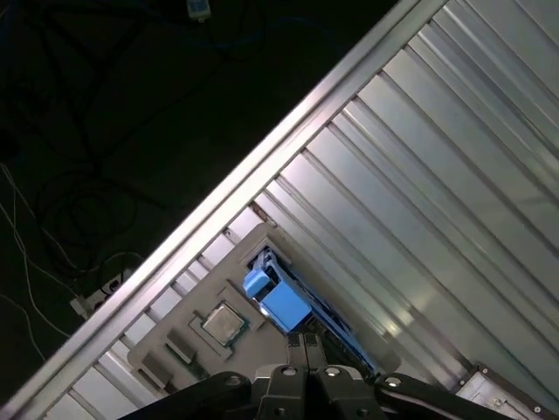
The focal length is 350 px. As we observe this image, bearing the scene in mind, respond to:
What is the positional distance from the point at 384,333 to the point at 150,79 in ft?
3.728

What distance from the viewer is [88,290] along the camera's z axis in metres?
1.198

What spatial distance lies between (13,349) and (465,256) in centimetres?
147.7

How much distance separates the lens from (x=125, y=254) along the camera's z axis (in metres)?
1.196

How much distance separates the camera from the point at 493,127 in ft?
1.245

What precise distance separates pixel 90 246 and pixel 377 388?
1288 mm

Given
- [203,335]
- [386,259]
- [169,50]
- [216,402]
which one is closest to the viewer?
[216,402]

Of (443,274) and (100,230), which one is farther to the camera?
(100,230)

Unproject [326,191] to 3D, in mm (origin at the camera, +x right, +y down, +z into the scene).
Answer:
(50, -25, 373)

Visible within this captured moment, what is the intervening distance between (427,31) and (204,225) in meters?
0.322

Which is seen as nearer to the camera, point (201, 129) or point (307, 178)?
point (307, 178)

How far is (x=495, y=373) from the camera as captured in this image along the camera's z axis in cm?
35.5

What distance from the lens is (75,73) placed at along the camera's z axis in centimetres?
115.5

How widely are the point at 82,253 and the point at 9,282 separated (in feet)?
0.918

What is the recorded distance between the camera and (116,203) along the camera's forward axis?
118.7cm

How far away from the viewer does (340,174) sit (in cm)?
37.3

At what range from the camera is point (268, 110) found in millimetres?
1198

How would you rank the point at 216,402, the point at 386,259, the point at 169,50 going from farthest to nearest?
the point at 169,50 → the point at 386,259 → the point at 216,402

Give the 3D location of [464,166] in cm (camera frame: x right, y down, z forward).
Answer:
(20.4, -5.3, 37.9)

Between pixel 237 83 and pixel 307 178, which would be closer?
pixel 307 178

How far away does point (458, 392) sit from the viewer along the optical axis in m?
0.373

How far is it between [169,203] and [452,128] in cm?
99.7

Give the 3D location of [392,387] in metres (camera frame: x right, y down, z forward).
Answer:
(0.034, 0.052, 0.104)
